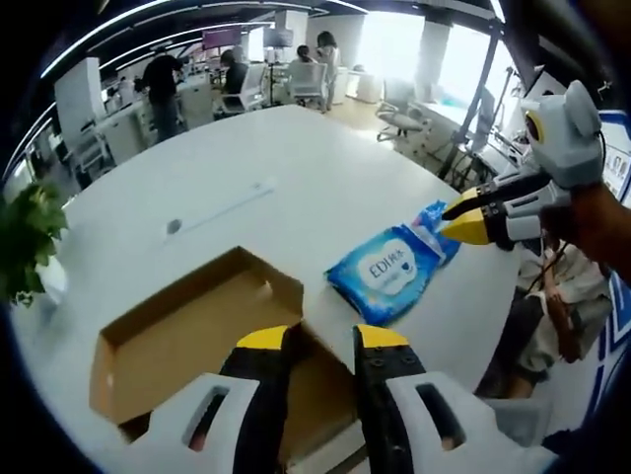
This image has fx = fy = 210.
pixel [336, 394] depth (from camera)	21 cm.
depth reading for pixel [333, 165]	54 cm.
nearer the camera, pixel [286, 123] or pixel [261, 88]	Pixel [286, 123].
